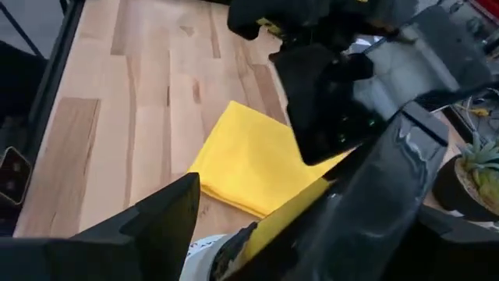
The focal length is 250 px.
Please estimate how far the microfiber cloth near 253,171 lies ahead of the gripper tips along its pointing axis.
Answer: Roughly 7.6 inches
What's the left-right separation from the fingertips to the microfiber cloth near 253,171?
Answer: Left by 0.2 inches
